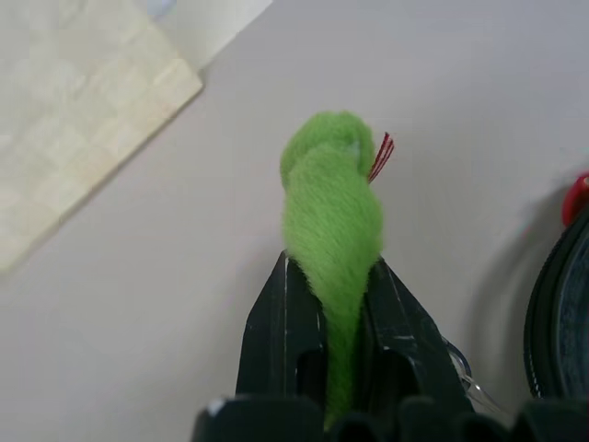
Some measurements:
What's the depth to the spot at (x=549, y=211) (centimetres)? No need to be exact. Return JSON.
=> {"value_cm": 15}
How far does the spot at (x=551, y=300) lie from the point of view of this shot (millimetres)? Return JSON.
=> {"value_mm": 113}
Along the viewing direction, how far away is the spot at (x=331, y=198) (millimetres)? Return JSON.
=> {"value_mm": 71}
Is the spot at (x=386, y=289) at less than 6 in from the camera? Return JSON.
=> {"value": true}
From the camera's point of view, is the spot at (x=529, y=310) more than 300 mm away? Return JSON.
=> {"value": false}
